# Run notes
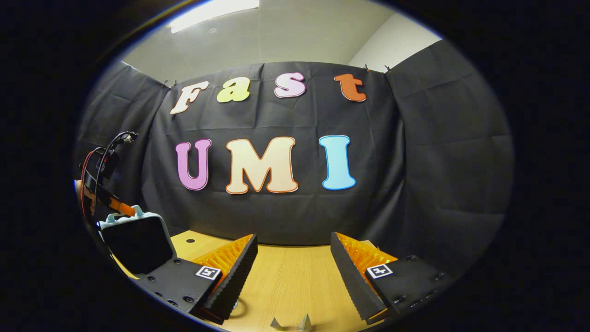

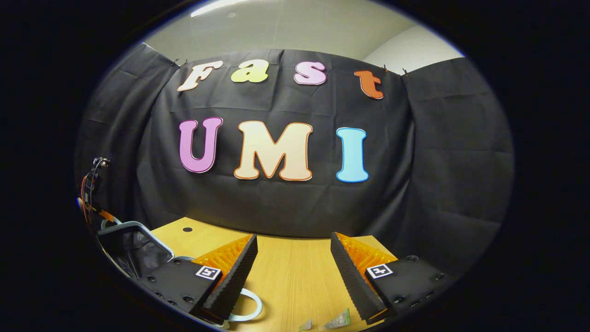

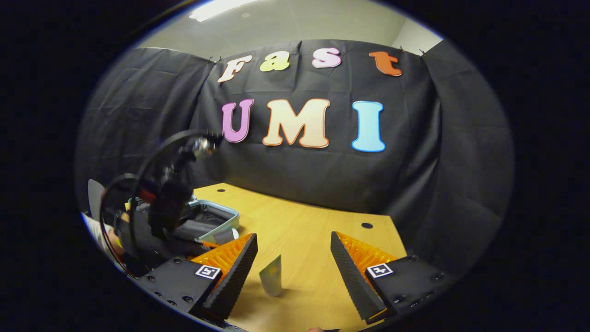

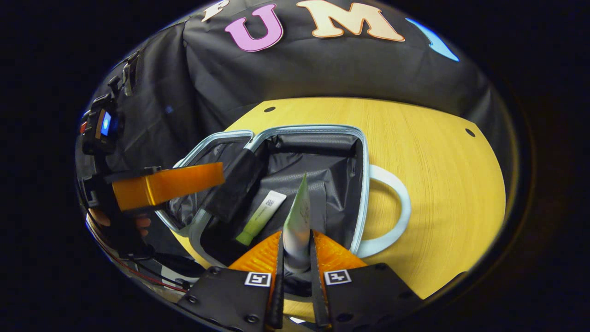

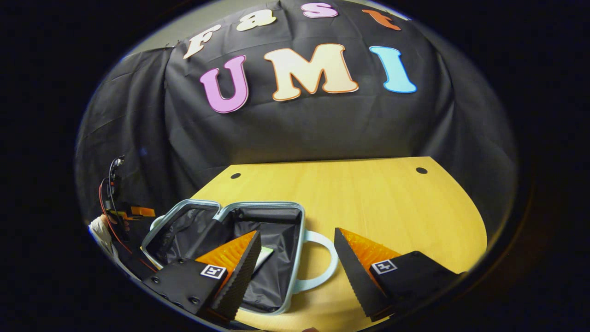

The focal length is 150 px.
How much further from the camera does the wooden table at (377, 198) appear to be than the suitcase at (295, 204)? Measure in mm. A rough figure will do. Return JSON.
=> {"value_mm": 67}
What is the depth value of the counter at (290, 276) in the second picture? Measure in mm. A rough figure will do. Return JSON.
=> {"value_mm": 382}
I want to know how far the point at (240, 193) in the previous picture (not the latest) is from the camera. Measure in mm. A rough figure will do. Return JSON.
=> {"value_mm": 269}
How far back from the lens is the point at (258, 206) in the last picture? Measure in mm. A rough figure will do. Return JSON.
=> {"value_mm": 363}
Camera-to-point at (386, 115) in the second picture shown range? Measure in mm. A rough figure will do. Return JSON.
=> {"value_mm": 701}
